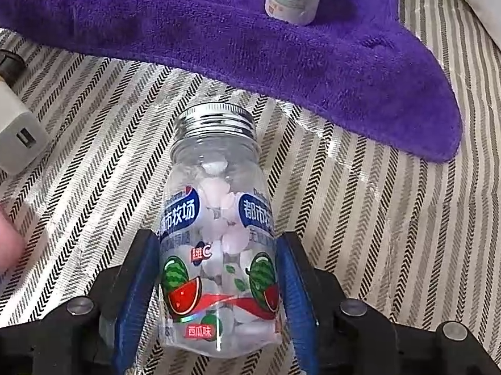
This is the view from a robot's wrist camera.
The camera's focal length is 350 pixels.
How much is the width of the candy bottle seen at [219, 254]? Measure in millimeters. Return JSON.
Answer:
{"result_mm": 35}
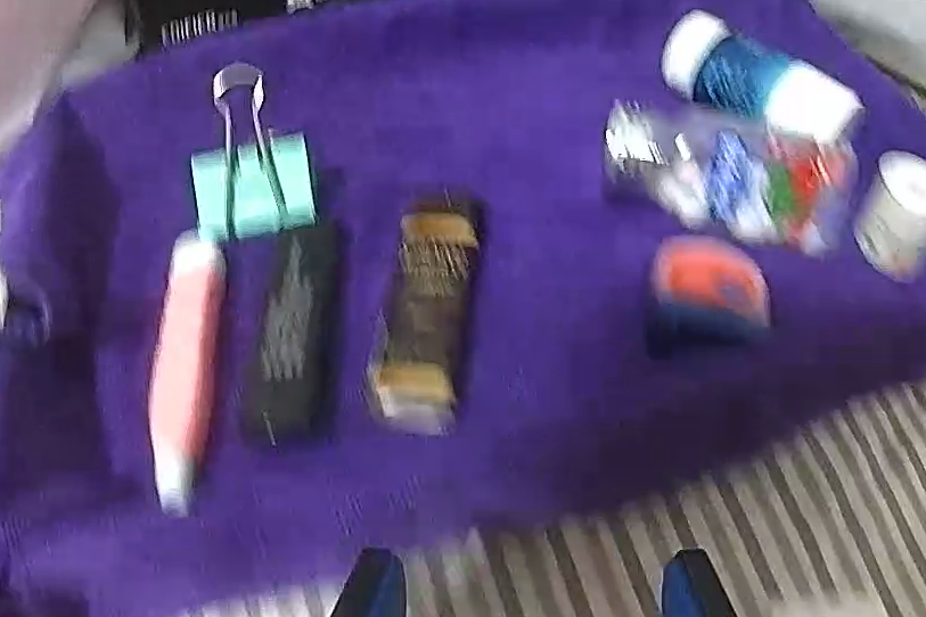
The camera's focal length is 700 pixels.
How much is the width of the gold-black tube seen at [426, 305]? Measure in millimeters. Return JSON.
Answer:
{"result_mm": 24}
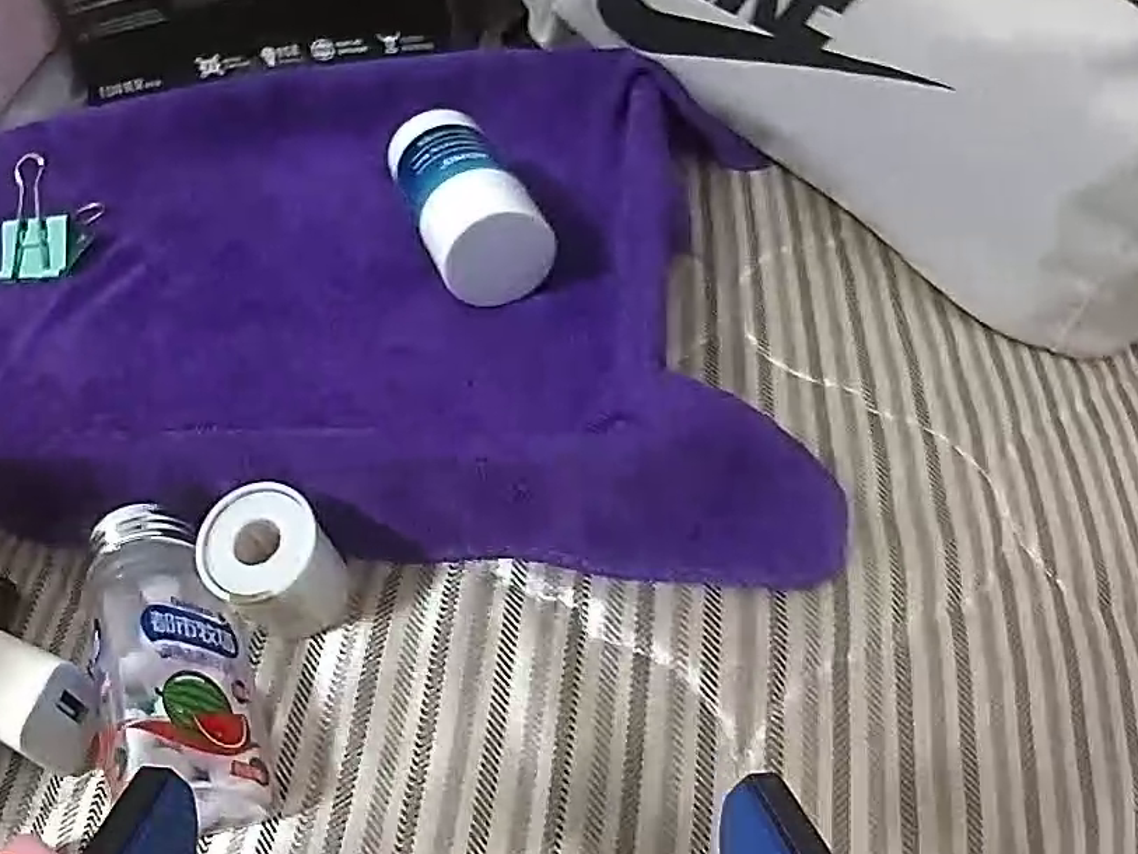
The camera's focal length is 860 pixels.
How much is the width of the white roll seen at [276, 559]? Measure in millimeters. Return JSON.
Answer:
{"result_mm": 29}
